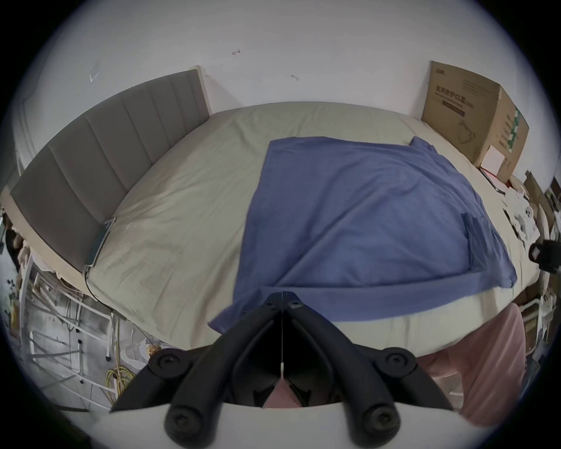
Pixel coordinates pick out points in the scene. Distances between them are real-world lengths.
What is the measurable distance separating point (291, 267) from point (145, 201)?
427 millimetres

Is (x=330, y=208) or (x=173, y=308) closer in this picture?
(x=173, y=308)

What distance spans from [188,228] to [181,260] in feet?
0.221

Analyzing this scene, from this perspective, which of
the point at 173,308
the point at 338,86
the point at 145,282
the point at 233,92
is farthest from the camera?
the point at 233,92

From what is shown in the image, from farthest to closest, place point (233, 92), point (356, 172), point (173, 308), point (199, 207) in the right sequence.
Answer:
point (233, 92) → point (356, 172) → point (199, 207) → point (173, 308)

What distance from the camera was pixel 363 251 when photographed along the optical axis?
8.43 inches

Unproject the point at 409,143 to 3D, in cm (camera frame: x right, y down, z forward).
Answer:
(47.3, -30.2, 44.3)

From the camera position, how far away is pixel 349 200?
0.926 feet

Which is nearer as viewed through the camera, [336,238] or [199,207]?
[336,238]

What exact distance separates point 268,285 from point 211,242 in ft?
0.399

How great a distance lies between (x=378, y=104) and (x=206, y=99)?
113.5 centimetres

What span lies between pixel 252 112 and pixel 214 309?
2.901 feet

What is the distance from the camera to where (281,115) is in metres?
0.647

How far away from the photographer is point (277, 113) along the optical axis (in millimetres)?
674

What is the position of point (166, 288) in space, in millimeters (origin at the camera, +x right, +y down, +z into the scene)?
(-176, 97, 205)

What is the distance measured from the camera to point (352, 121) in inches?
22.02

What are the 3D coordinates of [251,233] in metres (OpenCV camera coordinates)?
(-0.045, 0.013, 0.255)

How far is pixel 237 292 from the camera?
0.198 metres

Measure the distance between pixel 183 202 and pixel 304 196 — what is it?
0.849 feet

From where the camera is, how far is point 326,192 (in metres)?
0.299

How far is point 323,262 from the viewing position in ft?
0.687

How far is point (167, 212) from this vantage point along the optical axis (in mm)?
313

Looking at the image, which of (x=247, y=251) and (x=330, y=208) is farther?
(x=330, y=208)
